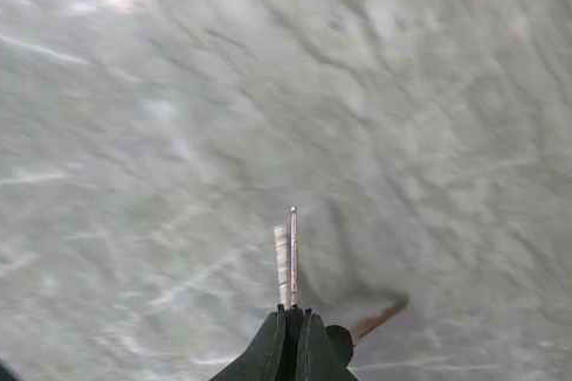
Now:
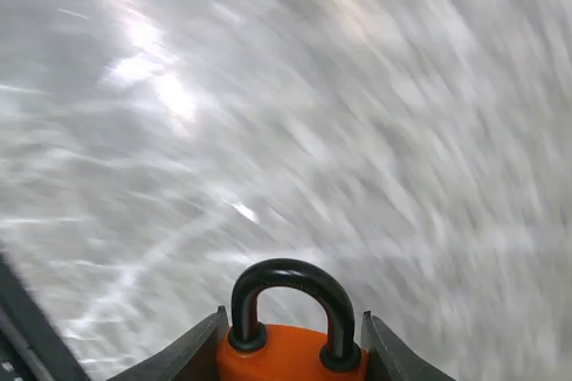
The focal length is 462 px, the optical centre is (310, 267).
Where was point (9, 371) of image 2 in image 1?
out of view
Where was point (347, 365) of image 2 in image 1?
moved
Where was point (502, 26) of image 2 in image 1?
out of view
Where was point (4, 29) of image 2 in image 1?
out of view
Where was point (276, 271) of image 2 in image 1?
moved
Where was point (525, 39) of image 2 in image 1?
out of view
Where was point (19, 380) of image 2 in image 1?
out of view
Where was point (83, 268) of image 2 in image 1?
out of view
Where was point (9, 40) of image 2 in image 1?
out of view
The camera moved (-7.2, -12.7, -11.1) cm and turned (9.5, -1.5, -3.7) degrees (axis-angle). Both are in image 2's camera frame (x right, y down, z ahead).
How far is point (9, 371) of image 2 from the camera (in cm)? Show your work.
Same point in image 1: out of view, so can't triangulate
Depth ~ 27.3 cm
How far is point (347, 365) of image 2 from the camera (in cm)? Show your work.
Same point in image 1: it moved, so can't triangulate
Depth ~ 12.2 cm
